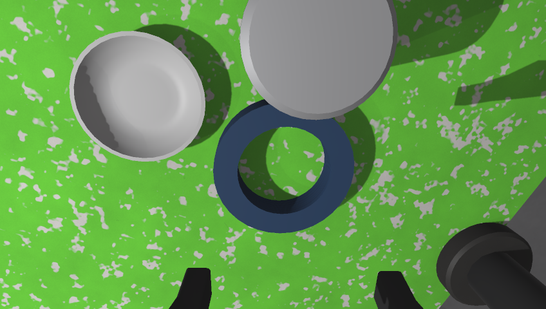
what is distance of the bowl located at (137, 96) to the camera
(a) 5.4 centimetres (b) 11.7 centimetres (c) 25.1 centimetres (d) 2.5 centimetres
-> (c)
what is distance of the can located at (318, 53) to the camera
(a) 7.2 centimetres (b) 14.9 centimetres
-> (b)
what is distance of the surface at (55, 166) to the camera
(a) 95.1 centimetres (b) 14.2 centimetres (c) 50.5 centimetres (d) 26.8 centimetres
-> (d)
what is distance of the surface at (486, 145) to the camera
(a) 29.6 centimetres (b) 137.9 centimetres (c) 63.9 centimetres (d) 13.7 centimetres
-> (a)
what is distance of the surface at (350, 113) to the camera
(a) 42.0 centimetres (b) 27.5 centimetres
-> (b)
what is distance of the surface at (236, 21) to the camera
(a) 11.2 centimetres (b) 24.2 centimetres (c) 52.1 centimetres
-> (b)
